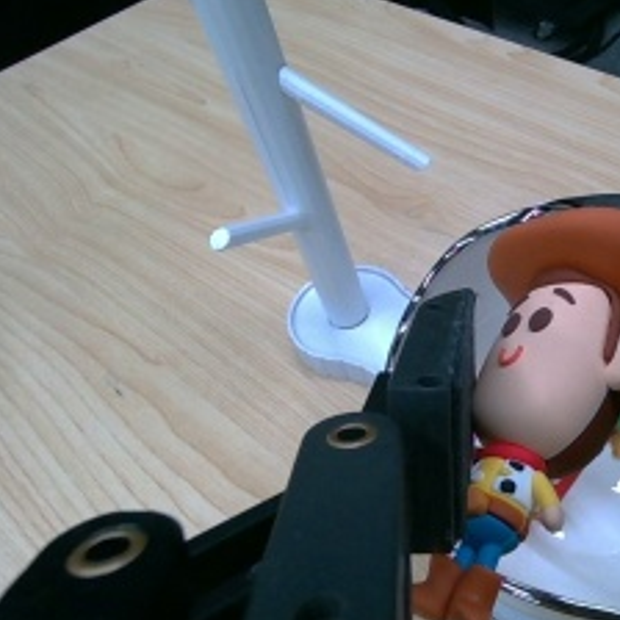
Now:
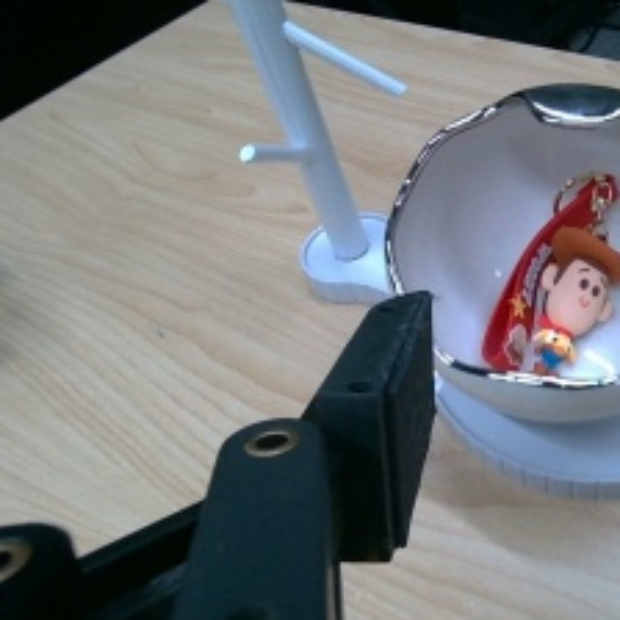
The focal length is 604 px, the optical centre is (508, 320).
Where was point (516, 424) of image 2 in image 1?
hidden
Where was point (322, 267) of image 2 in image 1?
[312, 334]
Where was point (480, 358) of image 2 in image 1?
hidden
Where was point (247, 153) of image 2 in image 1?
[224, 237]
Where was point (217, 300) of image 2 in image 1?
[187, 354]
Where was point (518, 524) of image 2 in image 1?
out of view
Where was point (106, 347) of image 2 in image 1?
[53, 400]
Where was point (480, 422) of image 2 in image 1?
hidden
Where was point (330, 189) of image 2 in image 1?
[327, 256]
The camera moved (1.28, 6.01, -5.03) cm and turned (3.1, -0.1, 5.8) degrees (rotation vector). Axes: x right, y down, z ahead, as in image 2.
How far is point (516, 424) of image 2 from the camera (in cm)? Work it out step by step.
In image 1: hidden, so can't triangulate
Depth ≈ 25.9 cm
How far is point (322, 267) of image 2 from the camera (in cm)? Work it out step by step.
In image 1: (312, 334)
Lens distortion: small
With the camera's turn undone = (312, 334) rotated by (-3.1, 0.1, -5.8) degrees = (317, 386)
Disparity in y = 386 - 267 = 119 px
Pixels from centre = 386 - 320 = 66 px
Depth = (focal length · move down - pixels from centre · move ahead) / disparity = (604 · 6.01 - 66 · (-5.03)) / 119 = (3630.04 - (-331.98)) / 119 = 3962.02 / 119 = 33.3 cm
